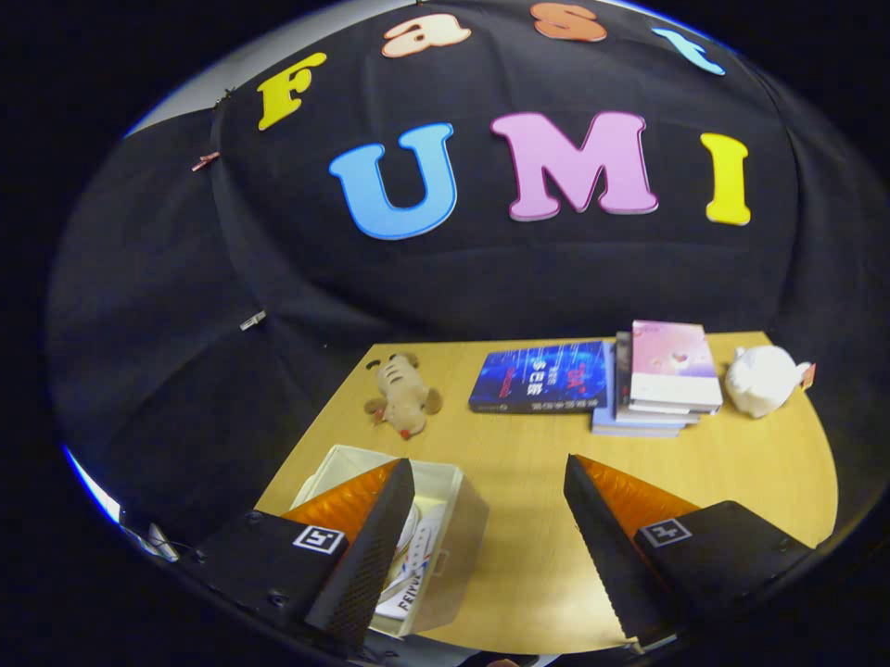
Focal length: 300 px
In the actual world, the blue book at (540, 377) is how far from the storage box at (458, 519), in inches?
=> Measured point to point, the blue book at (540, 377) and the storage box at (458, 519) are 14.0 in apart.
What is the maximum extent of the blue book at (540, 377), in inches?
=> The span of the blue book at (540, 377) along its longest direction is 10.4 in.
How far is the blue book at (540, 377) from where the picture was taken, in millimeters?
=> Relative to the camera, the blue book at (540, 377) sits at a depth of 580 mm.
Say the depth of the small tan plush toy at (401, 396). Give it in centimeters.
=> The estimated depth of the small tan plush toy at (401, 396) from the camera is 60.2 cm.
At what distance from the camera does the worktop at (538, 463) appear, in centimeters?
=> The worktop at (538, 463) appears at a camera distance of 46.6 cm.
